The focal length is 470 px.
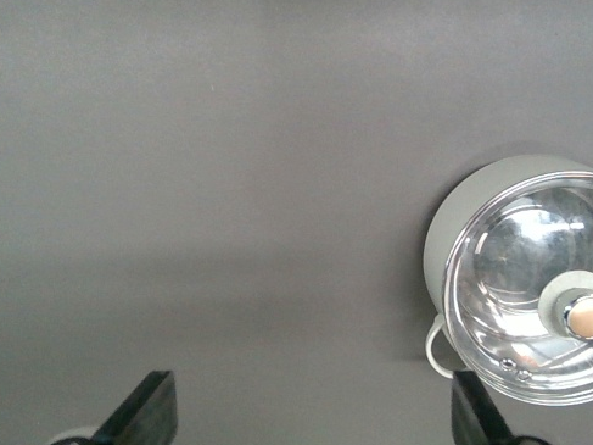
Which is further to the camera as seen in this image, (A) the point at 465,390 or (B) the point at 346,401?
(B) the point at 346,401

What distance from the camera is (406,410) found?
2.121 feet

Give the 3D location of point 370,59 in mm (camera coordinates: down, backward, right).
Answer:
(-190, -542, 87)

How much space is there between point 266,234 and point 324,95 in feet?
0.614

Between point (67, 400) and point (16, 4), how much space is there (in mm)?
524

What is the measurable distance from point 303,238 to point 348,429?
287mm

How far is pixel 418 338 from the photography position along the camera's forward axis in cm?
61.9

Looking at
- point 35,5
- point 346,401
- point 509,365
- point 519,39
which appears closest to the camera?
point 509,365

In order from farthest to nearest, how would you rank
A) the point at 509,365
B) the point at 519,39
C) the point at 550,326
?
the point at 519,39 → the point at 509,365 → the point at 550,326

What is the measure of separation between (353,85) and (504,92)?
0.584 feet

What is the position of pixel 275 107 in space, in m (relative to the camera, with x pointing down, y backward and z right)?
(-0.137, -0.568, -0.024)

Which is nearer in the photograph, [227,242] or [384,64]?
[384,64]

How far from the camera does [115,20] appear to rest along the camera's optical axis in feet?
1.850

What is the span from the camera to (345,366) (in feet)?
2.100

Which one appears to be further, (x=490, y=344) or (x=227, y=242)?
(x=227, y=242)

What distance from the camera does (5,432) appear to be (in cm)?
72.1

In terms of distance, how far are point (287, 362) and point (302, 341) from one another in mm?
38

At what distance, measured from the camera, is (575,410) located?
62.1 centimetres

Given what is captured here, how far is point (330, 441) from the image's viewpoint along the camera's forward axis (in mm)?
671

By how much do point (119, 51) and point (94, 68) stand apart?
3.8cm

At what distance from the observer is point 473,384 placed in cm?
13.2

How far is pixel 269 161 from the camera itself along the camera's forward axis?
584 mm

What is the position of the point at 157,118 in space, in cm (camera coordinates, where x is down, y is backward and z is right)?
(-12.6, -58.7, -16.8)
